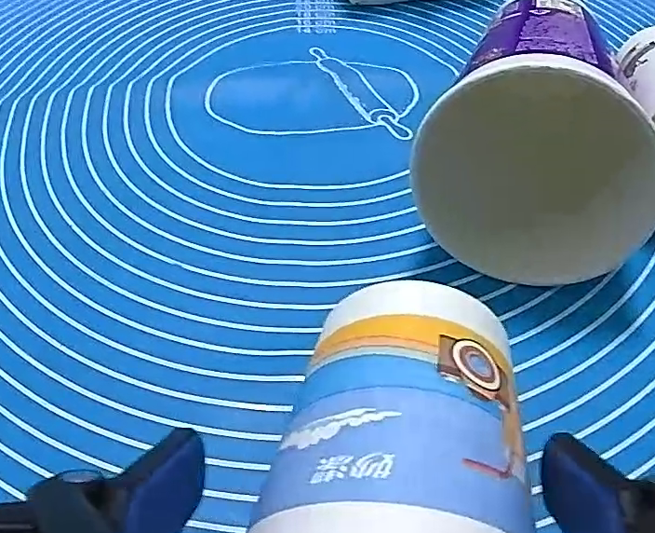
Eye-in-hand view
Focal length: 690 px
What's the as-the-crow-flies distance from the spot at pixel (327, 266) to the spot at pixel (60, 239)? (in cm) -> They're about 10.1cm apart.
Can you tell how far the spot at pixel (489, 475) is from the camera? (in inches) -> 4.6in.
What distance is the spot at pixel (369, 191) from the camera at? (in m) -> That's 0.263m.
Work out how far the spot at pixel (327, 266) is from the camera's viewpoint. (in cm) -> About 23.7cm.
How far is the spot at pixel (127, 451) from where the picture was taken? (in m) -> 0.188m.
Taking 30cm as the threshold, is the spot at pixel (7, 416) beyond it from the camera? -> no
